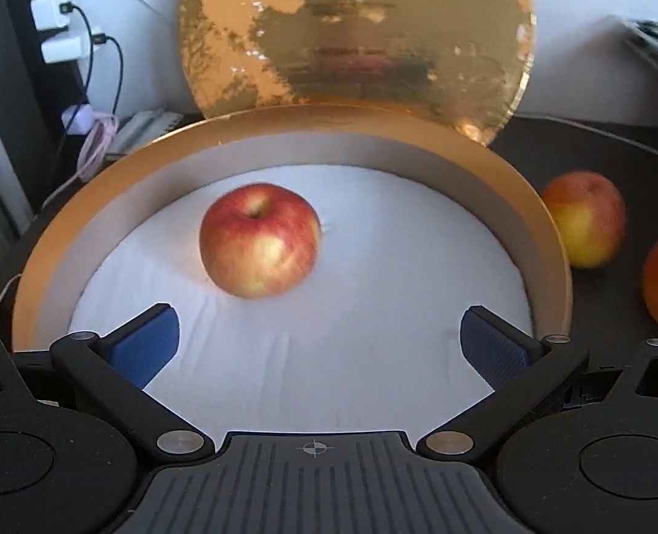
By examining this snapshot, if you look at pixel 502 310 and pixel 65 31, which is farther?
pixel 65 31

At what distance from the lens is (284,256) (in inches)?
11.79

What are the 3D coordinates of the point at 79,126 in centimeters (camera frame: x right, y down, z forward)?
(-32.5, -17.2, 50.7)

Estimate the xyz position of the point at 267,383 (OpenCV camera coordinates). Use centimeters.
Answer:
(-4.0, 7.7, 29.1)

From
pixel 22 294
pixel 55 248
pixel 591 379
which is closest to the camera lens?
pixel 591 379

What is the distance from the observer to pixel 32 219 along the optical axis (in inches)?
20.65

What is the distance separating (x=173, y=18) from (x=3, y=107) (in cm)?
25.4

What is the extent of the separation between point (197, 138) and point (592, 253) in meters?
0.363

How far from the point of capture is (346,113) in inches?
16.00

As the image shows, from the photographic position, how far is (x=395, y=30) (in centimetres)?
38.9

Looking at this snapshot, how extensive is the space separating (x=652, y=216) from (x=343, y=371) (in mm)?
358

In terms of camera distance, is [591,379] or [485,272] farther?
[485,272]

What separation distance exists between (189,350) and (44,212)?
30.2 cm

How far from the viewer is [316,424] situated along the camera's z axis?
269mm

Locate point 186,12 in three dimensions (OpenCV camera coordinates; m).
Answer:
(-0.153, -0.266, 0.413)

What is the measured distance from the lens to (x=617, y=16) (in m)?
0.418

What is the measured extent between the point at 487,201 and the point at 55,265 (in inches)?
13.84

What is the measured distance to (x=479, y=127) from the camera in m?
0.414

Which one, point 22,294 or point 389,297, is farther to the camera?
point 389,297

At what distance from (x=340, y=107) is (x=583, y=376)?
36.7 cm

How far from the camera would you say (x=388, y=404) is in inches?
10.85

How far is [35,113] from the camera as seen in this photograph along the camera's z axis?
495mm

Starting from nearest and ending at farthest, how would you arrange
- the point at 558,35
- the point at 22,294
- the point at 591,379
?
the point at 591,379, the point at 22,294, the point at 558,35
